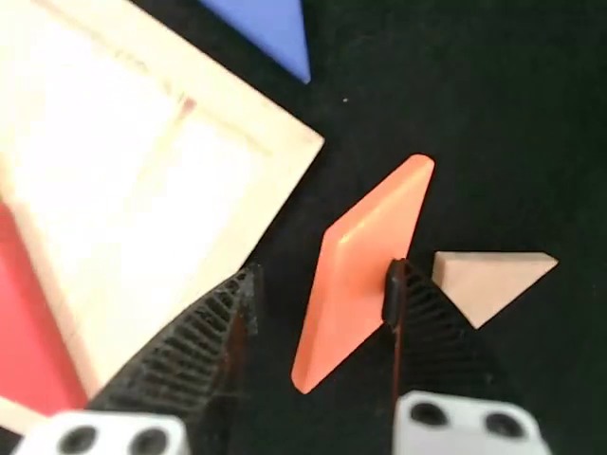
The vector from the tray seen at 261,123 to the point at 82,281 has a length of 7 centimeters.
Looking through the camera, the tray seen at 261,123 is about 11 centimeters away.
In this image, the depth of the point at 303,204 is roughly 12 centimeters.
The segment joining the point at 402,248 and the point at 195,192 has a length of 6 centimeters.
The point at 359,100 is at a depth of 11 centimeters.
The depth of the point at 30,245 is 12 centimeters.
